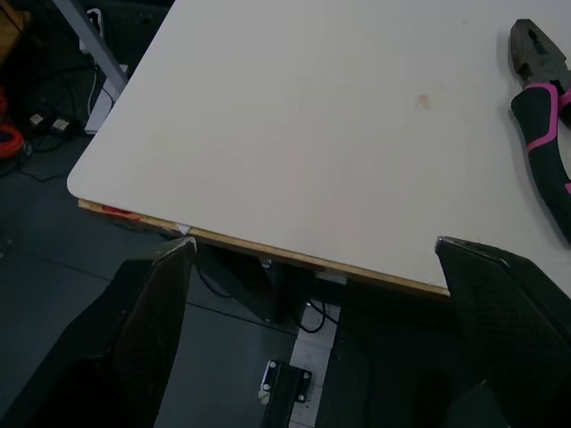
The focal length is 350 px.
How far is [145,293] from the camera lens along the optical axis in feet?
0.226

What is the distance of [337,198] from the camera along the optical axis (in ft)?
0.679

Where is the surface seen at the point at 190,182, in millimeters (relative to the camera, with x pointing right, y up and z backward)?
(-63, 21, -223)

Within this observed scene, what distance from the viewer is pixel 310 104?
241mm

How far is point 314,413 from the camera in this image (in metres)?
0.779

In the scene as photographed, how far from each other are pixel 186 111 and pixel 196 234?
0.311 ft

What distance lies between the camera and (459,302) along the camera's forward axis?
3.59 inches

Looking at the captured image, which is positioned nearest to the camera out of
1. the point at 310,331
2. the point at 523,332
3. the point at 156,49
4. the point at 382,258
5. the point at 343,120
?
the point at 523,332

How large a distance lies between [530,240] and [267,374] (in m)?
0.738

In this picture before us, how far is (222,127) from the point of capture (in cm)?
23.8

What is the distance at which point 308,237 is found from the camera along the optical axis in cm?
20.0

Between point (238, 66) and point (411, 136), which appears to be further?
point (238, 66)

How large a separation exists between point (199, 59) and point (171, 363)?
0.246 meters

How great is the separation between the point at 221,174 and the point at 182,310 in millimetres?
143

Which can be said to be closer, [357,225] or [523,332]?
[523,332]

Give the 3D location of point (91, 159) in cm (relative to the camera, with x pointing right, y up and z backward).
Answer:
(-13.6, 3.9, -23.8)

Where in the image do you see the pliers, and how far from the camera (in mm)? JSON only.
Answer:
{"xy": [544, 116], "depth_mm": 194}

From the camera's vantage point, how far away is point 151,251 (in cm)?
8.9
